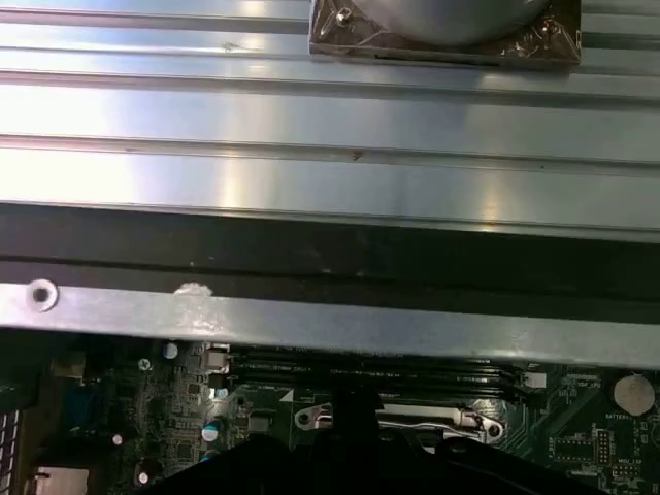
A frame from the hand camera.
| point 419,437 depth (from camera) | 199 mm |
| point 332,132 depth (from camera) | 242 mm |
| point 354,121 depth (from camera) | 243 mm |
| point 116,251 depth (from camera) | 63 mm |
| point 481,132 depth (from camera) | 243 mm |
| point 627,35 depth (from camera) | 248 mm |
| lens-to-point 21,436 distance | 171 mm |
